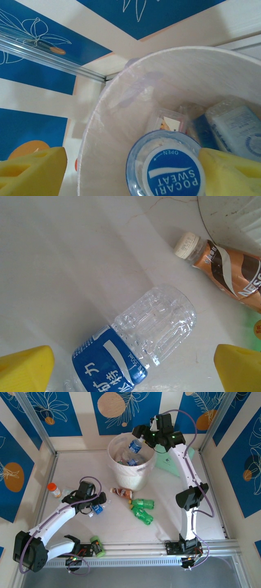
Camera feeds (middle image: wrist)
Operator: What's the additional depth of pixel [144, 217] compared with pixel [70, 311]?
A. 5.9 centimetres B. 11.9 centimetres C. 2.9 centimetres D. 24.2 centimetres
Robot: C
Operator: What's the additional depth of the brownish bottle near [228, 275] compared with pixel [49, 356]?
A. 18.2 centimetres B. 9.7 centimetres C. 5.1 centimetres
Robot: B
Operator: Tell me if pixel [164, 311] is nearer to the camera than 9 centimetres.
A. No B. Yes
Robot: A
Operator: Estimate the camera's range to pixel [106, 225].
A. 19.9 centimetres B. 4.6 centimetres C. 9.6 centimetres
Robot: A
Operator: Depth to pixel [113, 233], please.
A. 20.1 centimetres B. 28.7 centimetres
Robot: A
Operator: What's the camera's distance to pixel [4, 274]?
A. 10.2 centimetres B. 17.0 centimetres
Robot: B
